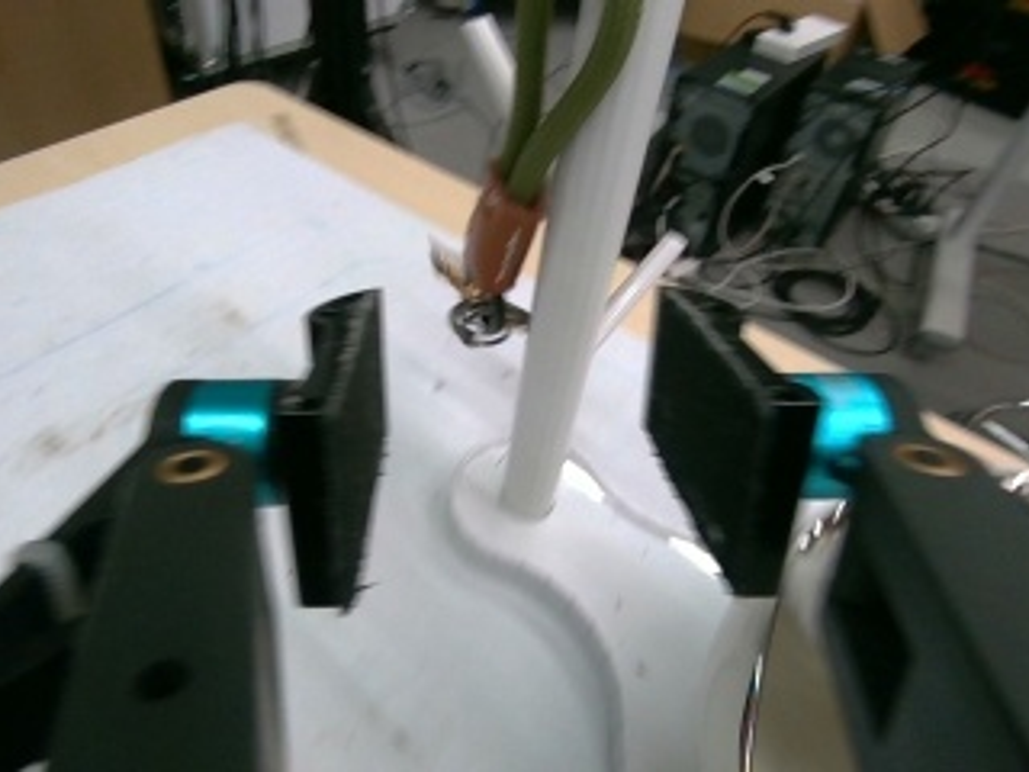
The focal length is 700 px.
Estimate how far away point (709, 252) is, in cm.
152.7
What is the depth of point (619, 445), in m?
0.298
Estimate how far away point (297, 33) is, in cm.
143.2
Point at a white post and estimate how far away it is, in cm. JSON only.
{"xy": [596, 168], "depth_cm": 16.1}
